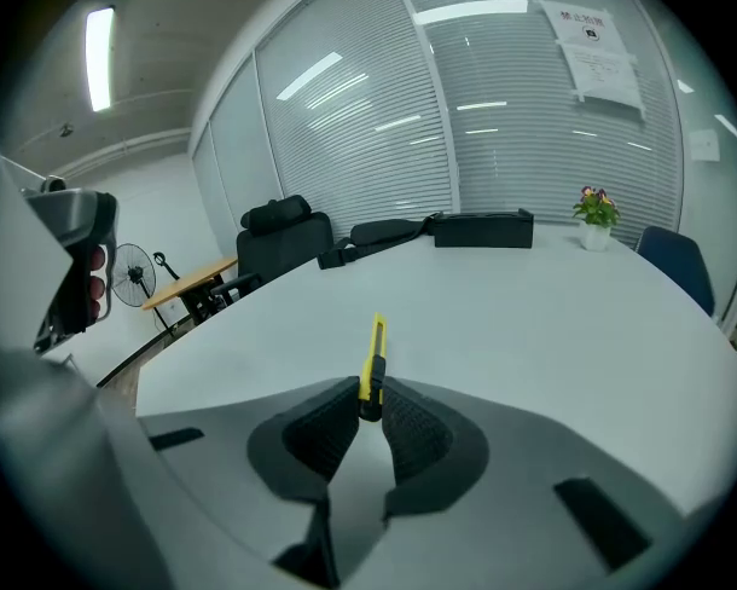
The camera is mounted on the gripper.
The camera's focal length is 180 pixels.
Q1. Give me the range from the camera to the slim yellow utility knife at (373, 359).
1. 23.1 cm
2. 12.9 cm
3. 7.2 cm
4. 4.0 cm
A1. 2

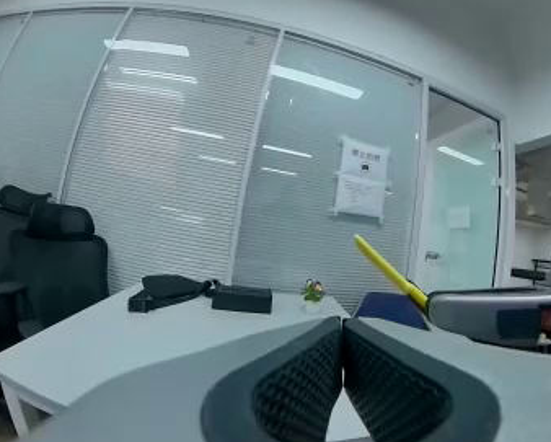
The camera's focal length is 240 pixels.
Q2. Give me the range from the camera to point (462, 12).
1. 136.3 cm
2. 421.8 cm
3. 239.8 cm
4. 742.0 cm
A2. 1

